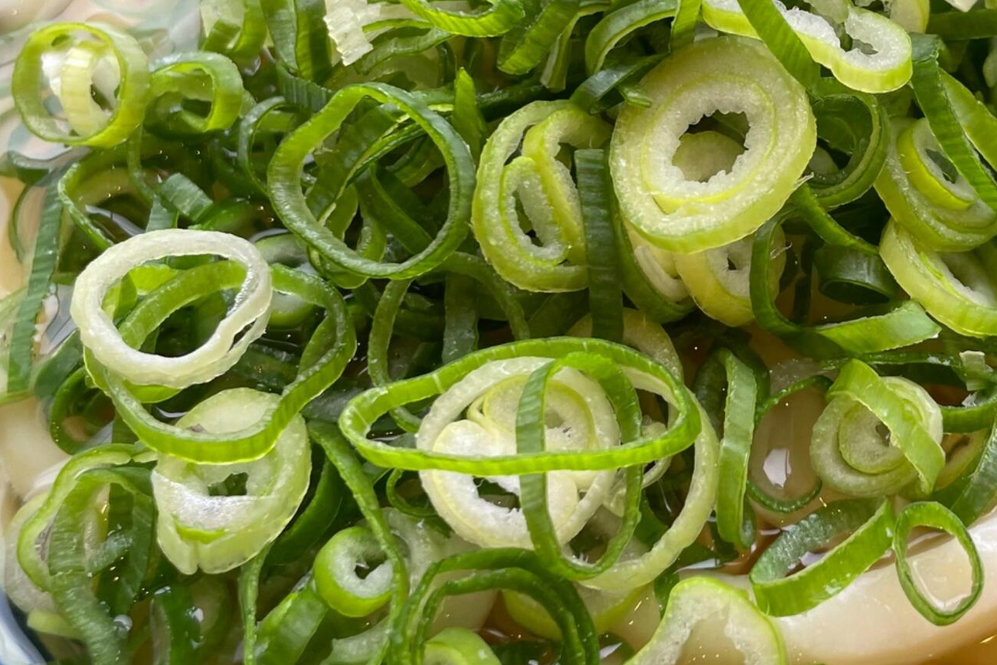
<question>Please compute the straight-line distance between point (748, 180) and the sliced scallion ring located at (689, 110). A rough figure will do. Don't use digits.</question>
<answer>One centimetre</answer>
<question>Please compute the straight-line distance between point (624, 117) and point (42, 406). A rough figure will do. Don't use digits.</question>
<answer>Seven centimetres</answer>
<question>quick q: the sliced scallion ring located at (689, 110) under 10 centimetres from the cam? Answer yes or no.</question>
<answer>No</answer>
<question>Less than 50 centimetres from the camera: is that where point (748, 180) is? Answer yes or no.</question>
<answer>Yes</answer>
